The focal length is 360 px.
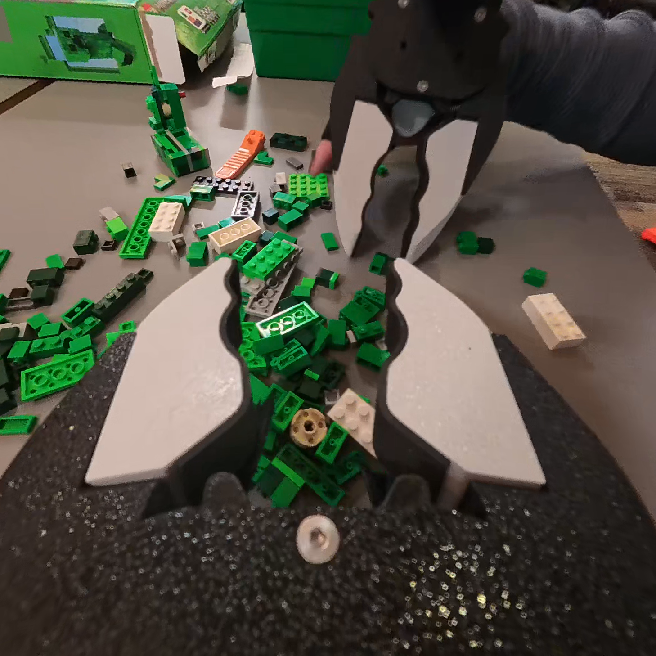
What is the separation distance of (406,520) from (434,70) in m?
0.218

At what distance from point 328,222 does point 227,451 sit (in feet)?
0.722

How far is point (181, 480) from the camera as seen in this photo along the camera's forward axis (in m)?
0.066

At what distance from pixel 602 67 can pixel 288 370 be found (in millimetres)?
293

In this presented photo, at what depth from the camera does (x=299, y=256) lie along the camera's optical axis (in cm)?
24.2

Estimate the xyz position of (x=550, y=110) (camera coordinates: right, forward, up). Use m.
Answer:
(0.165, 0.260, 0.165)

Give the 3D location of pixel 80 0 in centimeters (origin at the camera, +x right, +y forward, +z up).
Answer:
(-25.7, 32.6, 34.0)

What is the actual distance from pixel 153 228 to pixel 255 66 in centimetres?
30.3

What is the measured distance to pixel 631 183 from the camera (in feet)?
5.131

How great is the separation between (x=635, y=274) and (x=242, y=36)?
0.592 meters

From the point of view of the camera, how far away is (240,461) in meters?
0.079

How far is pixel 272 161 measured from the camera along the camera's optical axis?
1.003 feet

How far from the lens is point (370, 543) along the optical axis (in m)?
0.053

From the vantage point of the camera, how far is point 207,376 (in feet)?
0.263

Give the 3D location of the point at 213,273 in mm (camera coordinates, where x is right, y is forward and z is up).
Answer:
(-37, 112, 18)

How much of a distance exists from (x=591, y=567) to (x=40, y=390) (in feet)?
0.705

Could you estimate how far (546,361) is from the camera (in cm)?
20.7

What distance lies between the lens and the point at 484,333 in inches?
3.73
